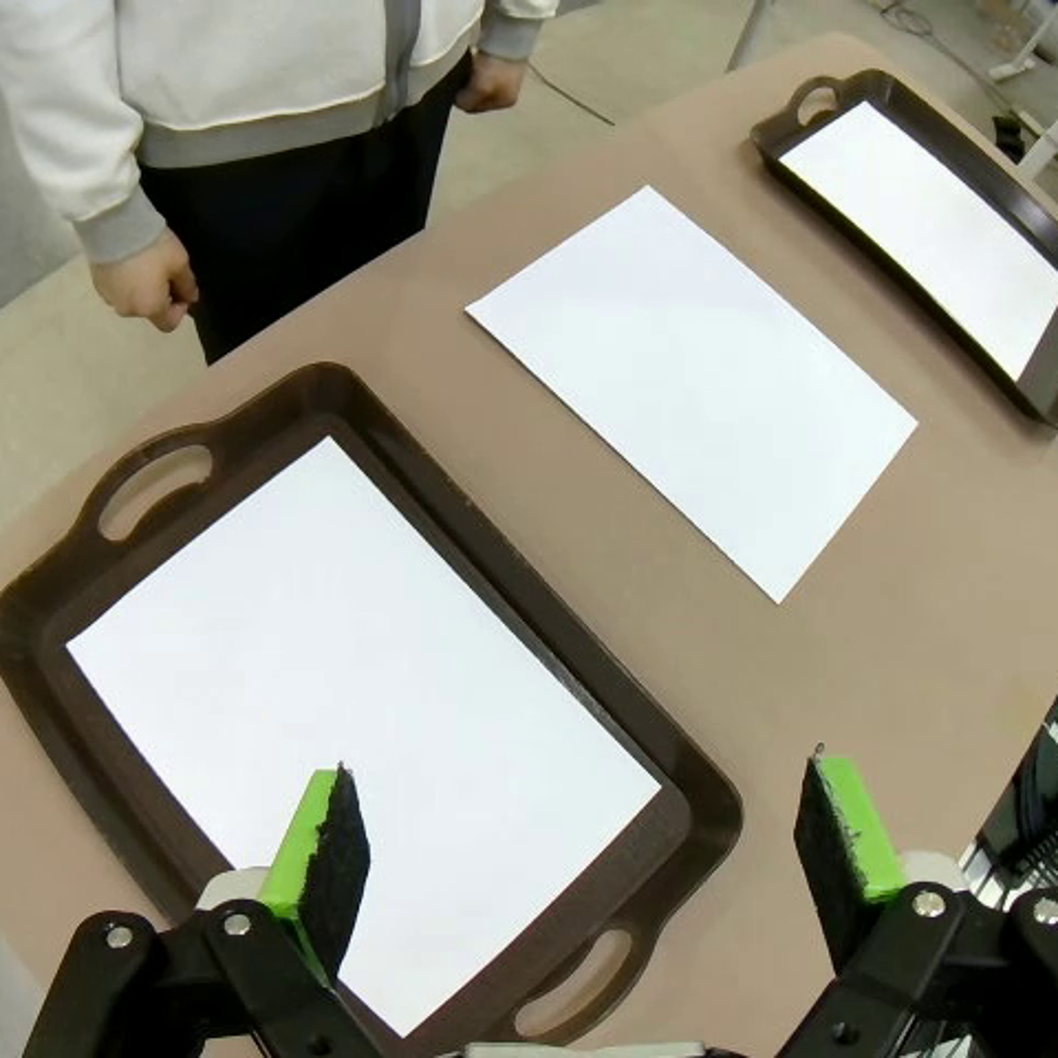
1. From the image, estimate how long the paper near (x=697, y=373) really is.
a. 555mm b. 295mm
b. 295mm
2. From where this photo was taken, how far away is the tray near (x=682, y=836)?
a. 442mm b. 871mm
a. 442mm
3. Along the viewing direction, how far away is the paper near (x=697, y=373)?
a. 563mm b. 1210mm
a. 563mm
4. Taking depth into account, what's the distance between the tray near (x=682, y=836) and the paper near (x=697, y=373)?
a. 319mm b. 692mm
a. 319mm
